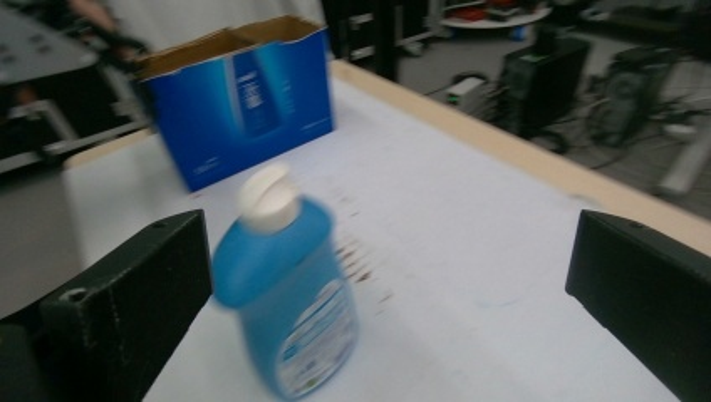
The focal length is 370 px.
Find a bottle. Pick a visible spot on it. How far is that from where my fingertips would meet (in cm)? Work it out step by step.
Where the fingertips would meet: at (383, 228), depth ≈ 11.2 cm
Bottle: at (280, 280), depth ≈ 19.8 cm
Ahead = object depth − fingertip depth = 19.8 − 11.2 = 8.6 cm
Right of the fingertips ≈ -4.9 cm
Down from the fingertips ≈ 3.5 cm
Distance = √(ahead² + right² + down²) = √(8.6² + (-4.9)² + 3.5²) = 10.5 cm
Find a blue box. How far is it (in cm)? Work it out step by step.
Pixel: (238, 82)
Edge pixels: (160, 127), (326, 67)
Span in the image = √((326 − 160)² + (127 − 67)²) = 177 px
True span ≈ 23.7 cm
Depth = focal length × true span ÷ span in the image = 370 × 23.7 ÷ 177 = 49.5 cm
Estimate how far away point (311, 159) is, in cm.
54.3
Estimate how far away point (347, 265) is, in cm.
39.1
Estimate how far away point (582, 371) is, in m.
0.289
